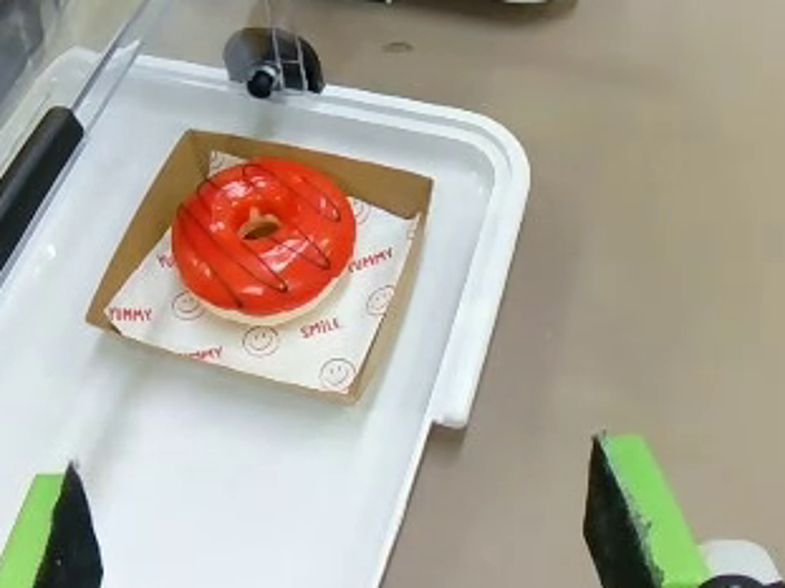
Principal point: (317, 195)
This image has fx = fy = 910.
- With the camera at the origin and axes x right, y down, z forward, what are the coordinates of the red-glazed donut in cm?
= (-2.7, 2.2, 45.2)
